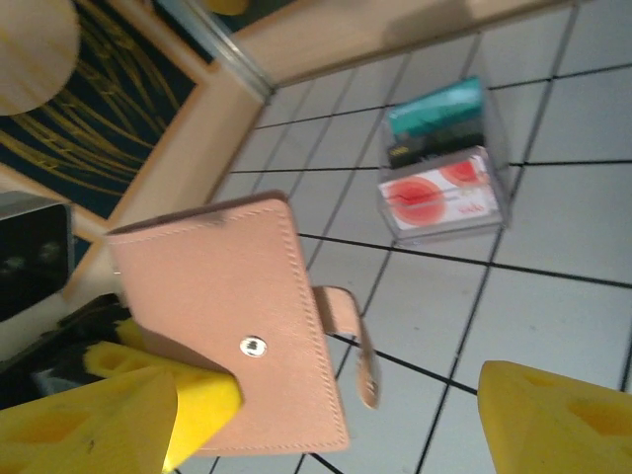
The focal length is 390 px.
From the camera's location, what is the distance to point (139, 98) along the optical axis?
0.677m

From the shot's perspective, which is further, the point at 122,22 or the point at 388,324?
the point at 122,22

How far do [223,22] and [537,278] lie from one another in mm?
699

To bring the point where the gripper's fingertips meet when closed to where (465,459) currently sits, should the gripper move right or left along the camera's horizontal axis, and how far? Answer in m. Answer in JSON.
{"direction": "right", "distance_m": 0.100}

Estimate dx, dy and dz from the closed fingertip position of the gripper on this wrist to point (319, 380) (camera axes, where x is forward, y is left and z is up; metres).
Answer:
(0.052, 0.001, -0.018)

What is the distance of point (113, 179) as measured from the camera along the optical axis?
26.08 inches

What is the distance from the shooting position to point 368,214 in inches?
17.15

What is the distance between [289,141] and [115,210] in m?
0.325

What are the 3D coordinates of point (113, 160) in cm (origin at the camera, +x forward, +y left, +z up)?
(65.9, 34.5, 13.7)

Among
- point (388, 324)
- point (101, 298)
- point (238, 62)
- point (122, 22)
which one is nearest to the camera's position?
point (101, 298)

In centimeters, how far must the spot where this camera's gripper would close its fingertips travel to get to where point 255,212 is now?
6.1

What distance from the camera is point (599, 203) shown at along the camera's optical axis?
0.288 m

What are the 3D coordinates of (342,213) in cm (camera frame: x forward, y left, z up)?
(46.3, -3.1, 3.2)

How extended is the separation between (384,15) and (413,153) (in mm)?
309

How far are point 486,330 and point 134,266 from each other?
0.255 m

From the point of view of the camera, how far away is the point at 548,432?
6.5cm

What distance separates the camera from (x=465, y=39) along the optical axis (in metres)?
0.479

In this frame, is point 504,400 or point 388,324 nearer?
point 504,400

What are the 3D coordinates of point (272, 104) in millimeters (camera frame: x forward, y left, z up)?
(748, 84, 263)

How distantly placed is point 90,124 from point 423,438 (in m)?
0.657

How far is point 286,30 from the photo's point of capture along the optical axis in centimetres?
66.4

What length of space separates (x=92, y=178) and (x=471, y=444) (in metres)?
0.654

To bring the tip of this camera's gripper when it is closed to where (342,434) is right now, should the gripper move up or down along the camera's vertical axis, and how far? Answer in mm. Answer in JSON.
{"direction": "down", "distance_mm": 41}

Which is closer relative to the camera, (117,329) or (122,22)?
(117,329)

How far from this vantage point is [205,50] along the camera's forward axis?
29.35 inches

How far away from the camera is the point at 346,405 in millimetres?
338

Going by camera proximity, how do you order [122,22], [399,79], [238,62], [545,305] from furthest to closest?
1. [238,62]
2. [122,22]
3. [399,79]
4. [545,305]
